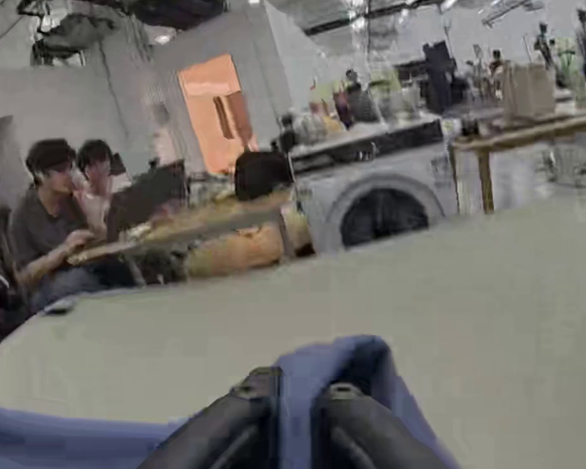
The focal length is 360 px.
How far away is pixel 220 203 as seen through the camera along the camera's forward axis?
142.6 centimetres

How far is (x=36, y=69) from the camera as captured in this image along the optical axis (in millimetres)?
4244

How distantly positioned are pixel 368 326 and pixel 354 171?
0.734m

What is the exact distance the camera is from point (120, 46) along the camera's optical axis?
209.10 inches

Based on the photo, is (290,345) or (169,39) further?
(169,39)

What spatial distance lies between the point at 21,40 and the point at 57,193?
529.3cm

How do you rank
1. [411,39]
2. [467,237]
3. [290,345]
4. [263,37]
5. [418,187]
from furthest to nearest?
[411,39], [263,37], [418,187], [467,237], [290,345]

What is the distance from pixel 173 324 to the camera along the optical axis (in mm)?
933

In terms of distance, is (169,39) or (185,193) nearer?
(185,193)

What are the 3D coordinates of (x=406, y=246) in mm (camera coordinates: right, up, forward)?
(317, -37, 979)

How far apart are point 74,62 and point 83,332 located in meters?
6.403

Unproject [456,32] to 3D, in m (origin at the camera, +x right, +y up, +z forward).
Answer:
(3.740, 4.522, 6.840)

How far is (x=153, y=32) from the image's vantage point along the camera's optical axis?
561.8 cm

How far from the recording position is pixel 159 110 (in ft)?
19.566

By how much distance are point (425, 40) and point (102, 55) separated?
22.513 feet

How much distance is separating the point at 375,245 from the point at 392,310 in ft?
1.193

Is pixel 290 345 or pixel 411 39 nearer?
pixel 290 345

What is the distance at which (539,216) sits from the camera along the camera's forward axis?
856 mm

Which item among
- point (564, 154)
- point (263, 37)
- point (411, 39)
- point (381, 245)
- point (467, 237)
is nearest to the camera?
point (467, 237)

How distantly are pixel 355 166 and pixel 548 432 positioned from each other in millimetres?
1079

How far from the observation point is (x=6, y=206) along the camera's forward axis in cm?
407.2

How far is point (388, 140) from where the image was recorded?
4.062 feet

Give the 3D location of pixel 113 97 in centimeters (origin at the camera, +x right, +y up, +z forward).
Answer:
(-319.2, 240.4, 561.6)
